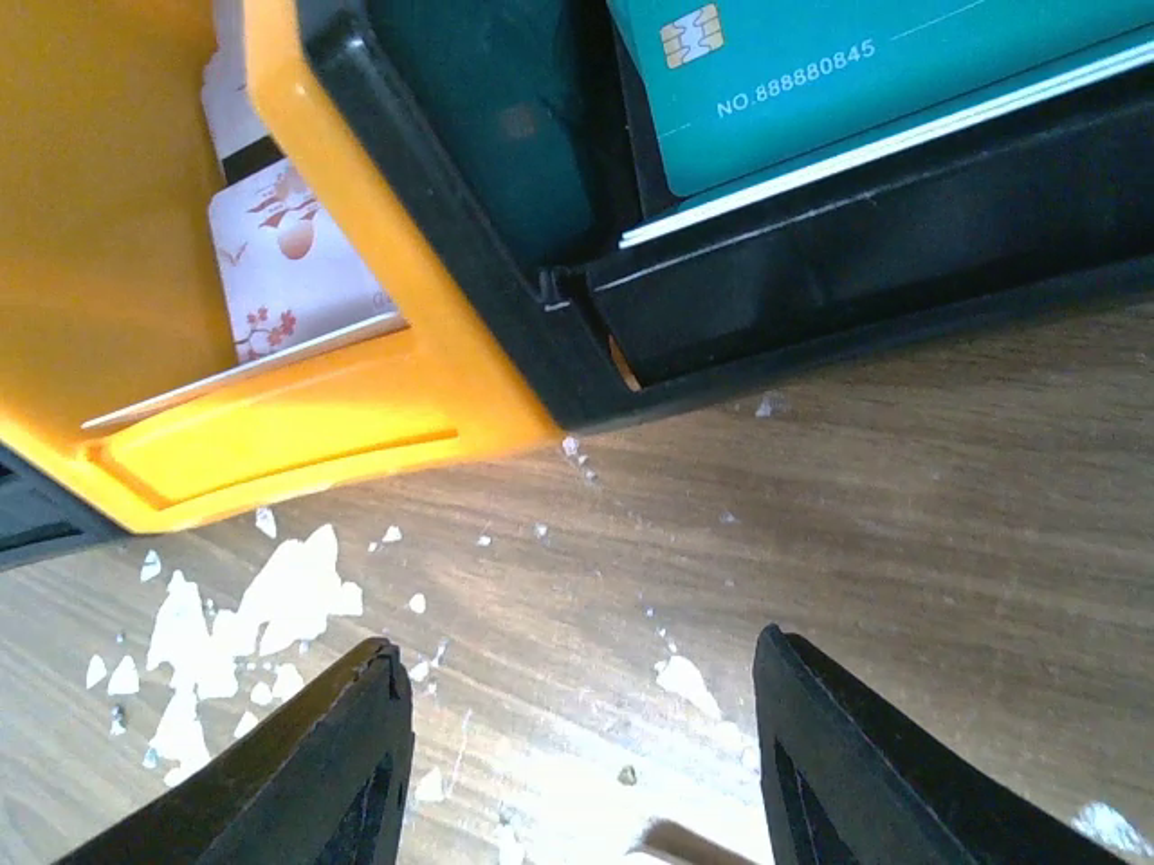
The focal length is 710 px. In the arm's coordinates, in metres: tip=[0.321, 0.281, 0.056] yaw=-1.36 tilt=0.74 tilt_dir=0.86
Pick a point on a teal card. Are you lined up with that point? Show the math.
Teal card: pixel (754, 81)
Going straight down, the gripper lands at: (697, 629)
Error right in the picture ≈ 0.019 m
Error up in the picture ≈ 0.097 m
Picture right, in the arm's axes = (cos(yaw), sin(yaw)) = (cos(-1.36), sin(-1.36)) = (0.209, -0.978)
Picture up, in the arm's axes = (-sin(yaw), cos(yaw)) = (0.978, 0.209)
Move = error right × picture right + error up × picture up = 0.019 × (0.209, -0.978) + 0.097 × (0.978, 0.209) = (0.099, 0.002) m
Target = tip + move = (0.321, 0.281) + (0.099, 0.002) = (0.420, 0.283) m
Length of the move = √(0.099² + 0.002²) = 0.099 m
Lined up (within 0.02 m)? 0.099 ≥ 0.02, so no
